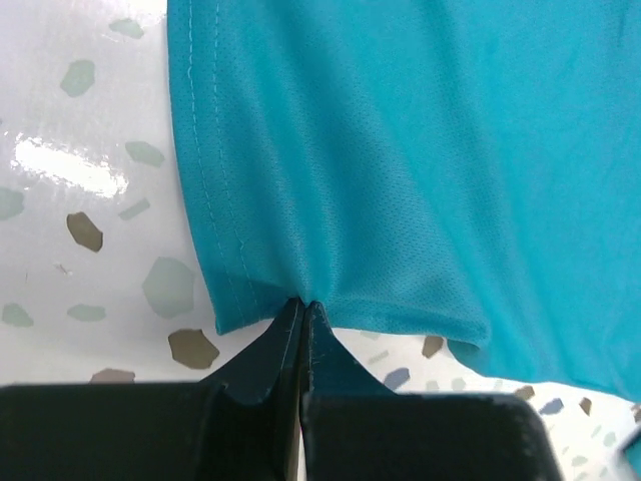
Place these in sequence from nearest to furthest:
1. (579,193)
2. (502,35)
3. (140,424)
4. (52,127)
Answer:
(140,424) → (52,127) → (502,35) → (579,193)

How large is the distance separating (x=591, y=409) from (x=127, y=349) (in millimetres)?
277

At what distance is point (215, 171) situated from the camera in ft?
0.422

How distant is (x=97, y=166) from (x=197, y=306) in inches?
2.28

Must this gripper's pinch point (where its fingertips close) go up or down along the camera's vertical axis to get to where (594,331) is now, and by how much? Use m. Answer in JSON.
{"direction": "down", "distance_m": 0.024}

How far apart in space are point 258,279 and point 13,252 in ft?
0.252

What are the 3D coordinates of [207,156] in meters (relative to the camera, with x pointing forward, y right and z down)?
(0.126, -0.039, -0.028)

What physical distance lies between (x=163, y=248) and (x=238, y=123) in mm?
49

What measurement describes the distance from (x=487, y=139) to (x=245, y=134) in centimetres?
9.3

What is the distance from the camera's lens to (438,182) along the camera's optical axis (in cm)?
15.3

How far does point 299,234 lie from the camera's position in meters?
0.139

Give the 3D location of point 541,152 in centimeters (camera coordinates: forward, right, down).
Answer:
(16.6, 9.2, -3.9)

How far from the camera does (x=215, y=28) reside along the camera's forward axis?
0.114 metres

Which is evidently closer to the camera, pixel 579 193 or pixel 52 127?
pixel 52 127

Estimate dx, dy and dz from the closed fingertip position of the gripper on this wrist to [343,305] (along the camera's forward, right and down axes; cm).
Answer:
(0.5, 1.4, 0.0)

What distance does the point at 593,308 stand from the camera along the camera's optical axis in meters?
0.209

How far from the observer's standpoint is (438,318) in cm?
16.3

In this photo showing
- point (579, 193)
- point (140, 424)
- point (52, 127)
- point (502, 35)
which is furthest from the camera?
point (579, 193)

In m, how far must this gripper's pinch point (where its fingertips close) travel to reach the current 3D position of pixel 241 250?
0.033

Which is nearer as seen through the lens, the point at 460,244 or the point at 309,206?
the point at 309,206

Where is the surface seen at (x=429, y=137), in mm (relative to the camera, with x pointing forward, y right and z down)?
(147, 39, -40)

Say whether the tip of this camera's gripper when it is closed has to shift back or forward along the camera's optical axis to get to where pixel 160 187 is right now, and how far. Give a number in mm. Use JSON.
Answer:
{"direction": "back", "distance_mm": 22}

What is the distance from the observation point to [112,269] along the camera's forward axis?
0.131 m

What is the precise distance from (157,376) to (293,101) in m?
0.114

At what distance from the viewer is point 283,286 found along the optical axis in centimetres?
14.4

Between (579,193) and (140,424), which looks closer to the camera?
(140,424)

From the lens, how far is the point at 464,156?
0.502 ft
